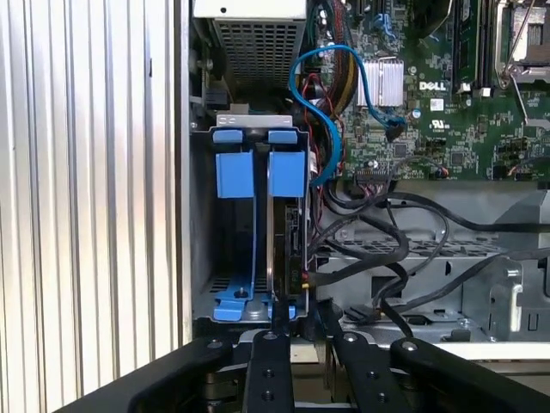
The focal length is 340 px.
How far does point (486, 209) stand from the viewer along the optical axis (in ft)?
1.163

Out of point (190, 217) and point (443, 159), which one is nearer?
point (190, 217)

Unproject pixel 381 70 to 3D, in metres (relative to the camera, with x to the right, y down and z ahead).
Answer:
(0.103, -0.135, 0.324)

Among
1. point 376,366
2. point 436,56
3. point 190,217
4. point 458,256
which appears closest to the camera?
point 376,366

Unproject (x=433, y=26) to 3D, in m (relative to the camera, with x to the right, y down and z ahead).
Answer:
(0.133, -0.154, 0.280)

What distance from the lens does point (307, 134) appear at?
0.199 metres

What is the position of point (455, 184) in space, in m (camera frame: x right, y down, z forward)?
(0.188, -0.028, 0.352)

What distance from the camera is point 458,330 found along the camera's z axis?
0.663 ft

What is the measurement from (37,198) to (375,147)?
34.4 centimetres

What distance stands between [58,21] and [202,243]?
28.4cm

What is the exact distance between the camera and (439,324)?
9.73 inches

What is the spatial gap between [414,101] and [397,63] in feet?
0.130

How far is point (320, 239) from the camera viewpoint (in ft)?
0.726

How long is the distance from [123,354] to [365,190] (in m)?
0.301

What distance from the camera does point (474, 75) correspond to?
0.305 m

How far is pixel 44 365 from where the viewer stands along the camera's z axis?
351mm

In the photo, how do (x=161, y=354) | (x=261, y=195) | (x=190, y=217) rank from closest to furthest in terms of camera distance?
(x=190, y=217) < (x=261, y=195) < (x=161, y=354)

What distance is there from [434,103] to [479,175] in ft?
0.285

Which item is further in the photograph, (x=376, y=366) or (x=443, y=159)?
(x=443, y=159)

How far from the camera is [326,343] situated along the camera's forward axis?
12.4 cm

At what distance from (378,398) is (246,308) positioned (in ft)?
0.473

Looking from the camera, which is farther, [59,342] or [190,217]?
[59,342]

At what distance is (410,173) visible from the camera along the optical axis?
0.338 meters
